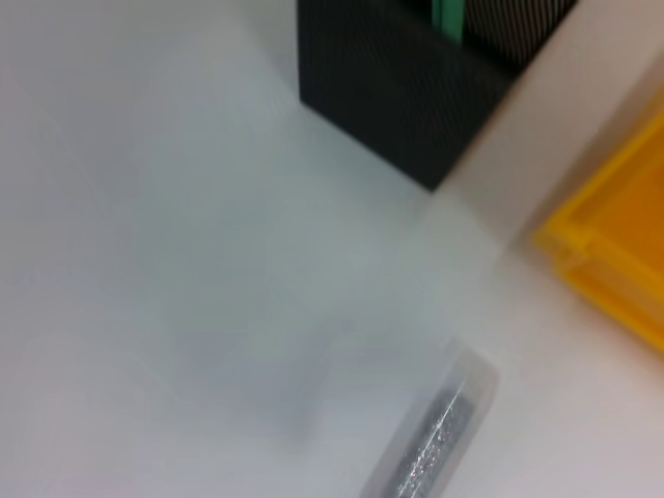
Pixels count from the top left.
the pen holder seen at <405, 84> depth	20 cm
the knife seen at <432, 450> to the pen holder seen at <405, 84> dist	14 cm
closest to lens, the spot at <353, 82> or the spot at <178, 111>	The spot at <353, 82>
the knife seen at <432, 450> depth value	24 cm
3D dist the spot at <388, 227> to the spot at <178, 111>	10 cm
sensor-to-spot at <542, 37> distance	23 cm
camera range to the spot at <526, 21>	23 cm
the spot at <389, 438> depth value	24 cm
